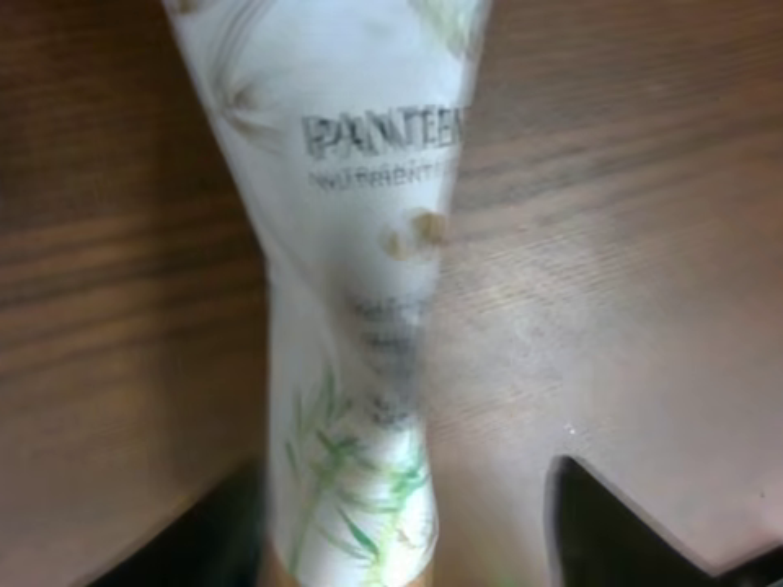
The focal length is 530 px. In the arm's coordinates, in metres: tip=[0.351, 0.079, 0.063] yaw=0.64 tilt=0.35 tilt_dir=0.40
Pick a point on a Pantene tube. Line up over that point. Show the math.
Pantene tube: at (331, 79)
Spot straight below the gripper: (383, 445)
Gap right in the image ≈ -0.005 m
Gap up in the image ≈ 0.066 m
Image right, in the arm's axes = (cos(yaw), sin(yaw)) = (cos(0.64), sin(0.64)) = (0.802, 0.597)
Image up, in the arm's axes = (-sin(yaw), cos(yaw)) = (-0.597, 0.802)
Move = gap right × image right + gap up × image up = -0.005 × (0.802, 0.597) + 0.066 × (-0.597, 0.802) = (-0.043, 0.050) m
Goal = tip + move = (0.351, 0.079) + (-0.043, 0.050) = (0.308, 0.129) m
Length of the move = √((-0.043)² + 0.050²) = 0.066 m
Already lined up (within 0.02 m)? 0.066 ≥ 0.02, so no
